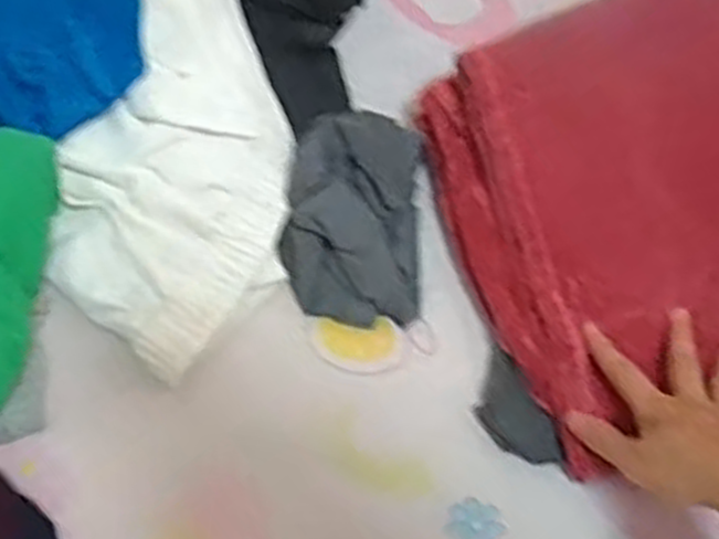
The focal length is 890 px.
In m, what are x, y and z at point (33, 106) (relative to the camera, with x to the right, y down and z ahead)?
(-0.234, -0.116, 0.620)

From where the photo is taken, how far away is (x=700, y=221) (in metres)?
0.647

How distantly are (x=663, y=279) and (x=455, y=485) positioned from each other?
19.6 centimetres

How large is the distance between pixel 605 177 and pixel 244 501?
1.081 feet

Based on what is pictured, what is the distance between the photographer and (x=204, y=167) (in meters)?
0.625

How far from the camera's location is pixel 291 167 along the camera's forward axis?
656mm

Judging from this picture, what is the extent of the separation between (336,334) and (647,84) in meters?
0.265

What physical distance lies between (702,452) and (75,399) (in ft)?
1.294

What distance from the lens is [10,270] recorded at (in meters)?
0.556

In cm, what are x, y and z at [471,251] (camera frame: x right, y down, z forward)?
(7.3, -1.0, 64.9)

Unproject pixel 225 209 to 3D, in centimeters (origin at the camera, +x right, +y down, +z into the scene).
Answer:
(-9.7, -4.1, 62.7)

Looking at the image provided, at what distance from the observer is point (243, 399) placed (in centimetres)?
61.4

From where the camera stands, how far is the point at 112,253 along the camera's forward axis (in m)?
0.616

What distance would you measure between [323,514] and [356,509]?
0.023 m

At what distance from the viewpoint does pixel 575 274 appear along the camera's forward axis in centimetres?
64.0

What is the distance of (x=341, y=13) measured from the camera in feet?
2.332

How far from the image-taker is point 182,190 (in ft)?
2.036

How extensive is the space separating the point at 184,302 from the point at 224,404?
0.078 m
